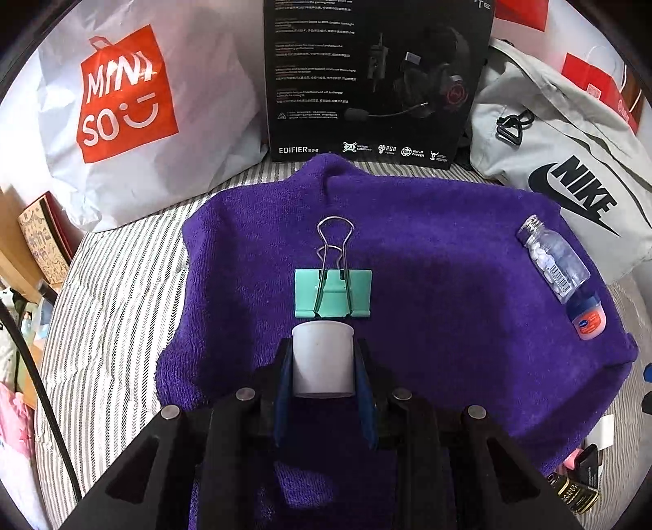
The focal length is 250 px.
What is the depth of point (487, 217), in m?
0.182
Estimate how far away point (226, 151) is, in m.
0.186
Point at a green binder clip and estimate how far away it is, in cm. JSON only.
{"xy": [333, 293], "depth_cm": 13.0}
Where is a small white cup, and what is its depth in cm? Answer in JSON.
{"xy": [322, 367], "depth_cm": 9.6}
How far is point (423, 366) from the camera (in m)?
0.121
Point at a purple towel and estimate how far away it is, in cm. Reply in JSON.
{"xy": [447, 253], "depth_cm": 16.6}
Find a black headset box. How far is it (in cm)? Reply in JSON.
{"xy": [375, 77], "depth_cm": 16.1}
